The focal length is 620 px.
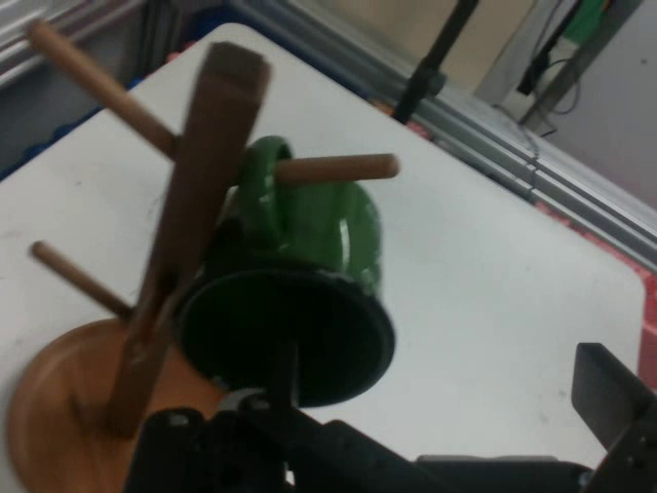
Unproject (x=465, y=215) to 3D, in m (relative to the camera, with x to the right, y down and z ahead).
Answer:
(0.156, -0.035, 0.713)

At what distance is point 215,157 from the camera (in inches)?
8.61

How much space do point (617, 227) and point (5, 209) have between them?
82.0 cm

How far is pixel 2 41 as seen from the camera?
650 mm

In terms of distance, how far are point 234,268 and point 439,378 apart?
37.6 cm

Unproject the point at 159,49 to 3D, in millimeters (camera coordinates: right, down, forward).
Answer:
(-299, -347, 1106)

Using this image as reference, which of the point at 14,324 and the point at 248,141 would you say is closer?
the point at 248,141

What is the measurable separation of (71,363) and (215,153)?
29.2 cm

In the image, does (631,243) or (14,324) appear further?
(631,243)

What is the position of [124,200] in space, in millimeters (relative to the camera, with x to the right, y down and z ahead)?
(-182, -40, 555)

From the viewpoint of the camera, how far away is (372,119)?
757 millimetres

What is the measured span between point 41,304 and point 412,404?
0.310m

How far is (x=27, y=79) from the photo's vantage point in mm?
737

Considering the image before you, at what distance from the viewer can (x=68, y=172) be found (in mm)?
552

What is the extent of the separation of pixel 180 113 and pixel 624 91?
747mm

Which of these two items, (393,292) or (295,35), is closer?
(393,292)

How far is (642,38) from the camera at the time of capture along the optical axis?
969 mm

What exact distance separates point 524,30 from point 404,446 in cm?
71.2

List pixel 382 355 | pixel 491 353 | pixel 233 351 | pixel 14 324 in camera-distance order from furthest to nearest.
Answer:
pixel 491 353
pixel 14 324
pixel 233 351
pixel 382 355

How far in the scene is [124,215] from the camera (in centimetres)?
54.6

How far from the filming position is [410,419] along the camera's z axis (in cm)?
52.8

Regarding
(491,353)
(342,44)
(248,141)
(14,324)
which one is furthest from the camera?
(342,44)

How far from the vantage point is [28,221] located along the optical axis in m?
0.509
